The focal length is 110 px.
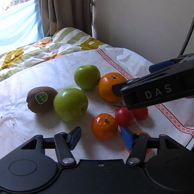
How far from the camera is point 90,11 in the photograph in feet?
3.52

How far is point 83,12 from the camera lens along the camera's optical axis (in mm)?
1096

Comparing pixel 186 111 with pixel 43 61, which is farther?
pixel 43 61

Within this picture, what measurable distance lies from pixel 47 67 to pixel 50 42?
2.882ft

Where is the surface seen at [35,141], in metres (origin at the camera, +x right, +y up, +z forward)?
(-0.057, -0.039, 0.084)

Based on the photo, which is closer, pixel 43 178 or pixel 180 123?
pixel 43 178

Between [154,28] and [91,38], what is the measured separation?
54.5cm

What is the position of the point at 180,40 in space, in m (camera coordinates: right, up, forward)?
(0.488, 0.350, 0.463)

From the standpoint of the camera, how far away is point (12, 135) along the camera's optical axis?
15.5cm

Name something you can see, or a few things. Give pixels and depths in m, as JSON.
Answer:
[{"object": "small mandarin", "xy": [104, 126], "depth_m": 0.133}, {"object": "kiwi", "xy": [41, 99], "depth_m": 0.171}, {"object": "white cloth", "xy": [13, 122], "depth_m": 0.174}]

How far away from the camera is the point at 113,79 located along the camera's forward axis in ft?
0.64

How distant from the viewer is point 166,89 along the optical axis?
0.223 ft

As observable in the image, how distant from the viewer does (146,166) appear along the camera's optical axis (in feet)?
0.17

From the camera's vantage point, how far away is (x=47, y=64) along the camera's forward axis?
322 millimetres

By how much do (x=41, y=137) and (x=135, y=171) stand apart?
0.08 m

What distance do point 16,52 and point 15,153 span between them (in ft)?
3.41

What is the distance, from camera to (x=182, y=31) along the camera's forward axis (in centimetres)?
41.5

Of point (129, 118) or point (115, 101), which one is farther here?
point (115, 101)
